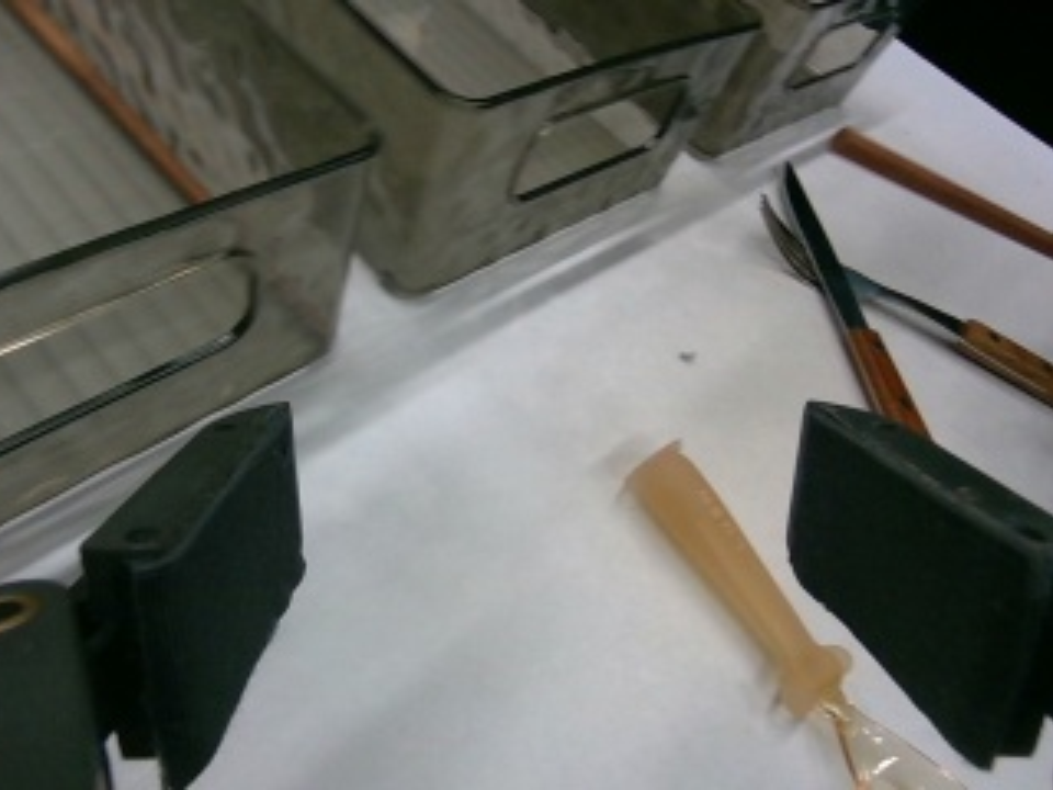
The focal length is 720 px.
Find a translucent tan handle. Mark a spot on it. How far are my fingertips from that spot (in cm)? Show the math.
Where the fingertips would meet: pixel (550, 443), depth ≈ 11.4 cm
Translucent tan handle: pixel (686, 508), depth ≈ 20.4 cm
Forward = object depth − fingertip depth = 20.4 − 11.4 = 9.0 cm
Right of the fingertips ≈ 4.7 cm
Down from the fingertips ≈ 2.5 cm
Straight-line distance = √(forward² + right² + down²) = √(9.0² + 4.7² + 2.5²) = 10.5 cm
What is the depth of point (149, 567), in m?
0.06
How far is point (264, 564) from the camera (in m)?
0.09
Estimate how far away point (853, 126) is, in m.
0.40
